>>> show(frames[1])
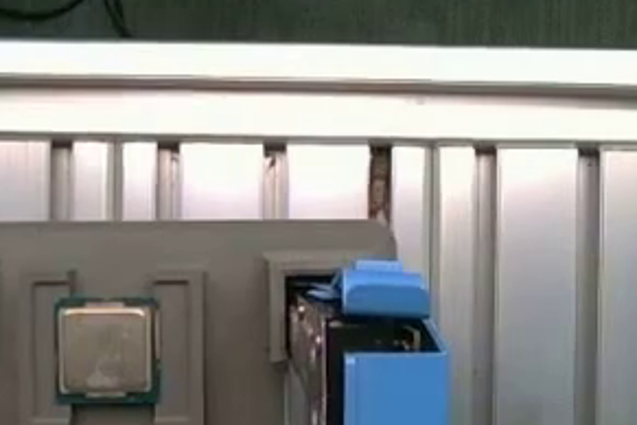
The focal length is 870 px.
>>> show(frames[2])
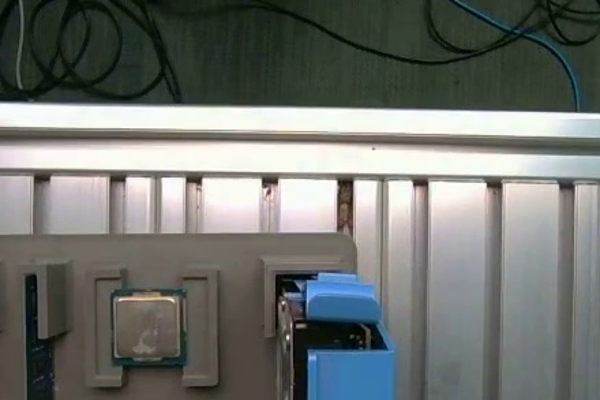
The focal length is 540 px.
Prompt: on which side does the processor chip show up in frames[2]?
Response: Left

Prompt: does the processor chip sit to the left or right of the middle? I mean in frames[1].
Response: Left

